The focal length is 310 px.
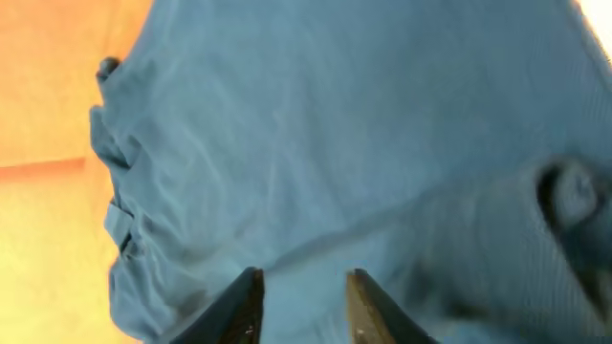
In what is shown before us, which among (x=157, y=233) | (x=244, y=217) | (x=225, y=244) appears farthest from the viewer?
(x=157, y=233)

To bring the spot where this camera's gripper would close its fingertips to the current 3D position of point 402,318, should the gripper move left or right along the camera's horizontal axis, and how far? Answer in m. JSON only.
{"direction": "right", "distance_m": 0.020}

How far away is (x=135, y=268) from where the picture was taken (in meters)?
0.495

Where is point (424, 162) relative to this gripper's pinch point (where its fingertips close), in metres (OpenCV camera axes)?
(0.052, -0.038, 0.039)

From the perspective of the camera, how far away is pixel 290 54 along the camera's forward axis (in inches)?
7.35

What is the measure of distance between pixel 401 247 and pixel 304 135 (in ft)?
0.273

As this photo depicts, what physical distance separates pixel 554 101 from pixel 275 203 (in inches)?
6.31

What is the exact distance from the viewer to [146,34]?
1.120 ft

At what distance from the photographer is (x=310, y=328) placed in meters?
0.209

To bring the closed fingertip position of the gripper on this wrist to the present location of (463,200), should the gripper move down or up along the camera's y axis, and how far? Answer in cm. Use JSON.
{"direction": "up", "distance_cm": 2.3}

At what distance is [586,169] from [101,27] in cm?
62.4

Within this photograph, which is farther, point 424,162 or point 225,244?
point 225,244

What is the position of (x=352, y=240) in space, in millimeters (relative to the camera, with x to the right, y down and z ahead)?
(27, 38, 170)

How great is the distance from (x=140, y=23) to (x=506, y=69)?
410mm

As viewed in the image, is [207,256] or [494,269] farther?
[207,256]

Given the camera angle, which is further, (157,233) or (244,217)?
(157,233)

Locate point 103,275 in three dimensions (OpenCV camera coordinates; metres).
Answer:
(-0.602, 0.316, 0.927)

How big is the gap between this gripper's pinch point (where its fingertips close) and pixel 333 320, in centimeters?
11.3

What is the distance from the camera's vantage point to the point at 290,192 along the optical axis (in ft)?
0.665

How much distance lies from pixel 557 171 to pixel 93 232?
113.8 cm

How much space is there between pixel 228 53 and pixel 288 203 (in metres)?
0.126

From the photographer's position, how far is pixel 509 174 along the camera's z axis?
111 millimetres

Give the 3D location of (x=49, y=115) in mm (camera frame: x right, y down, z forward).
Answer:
(-550, -121, 664)

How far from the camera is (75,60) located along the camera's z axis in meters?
0.545

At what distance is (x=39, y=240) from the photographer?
0.870 metres

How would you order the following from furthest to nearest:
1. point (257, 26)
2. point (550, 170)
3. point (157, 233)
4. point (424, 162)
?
1. point (157, 233)
2. point (257, 26)
3. point (424, 162)
4. point (550, 170)

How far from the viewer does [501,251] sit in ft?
0.381
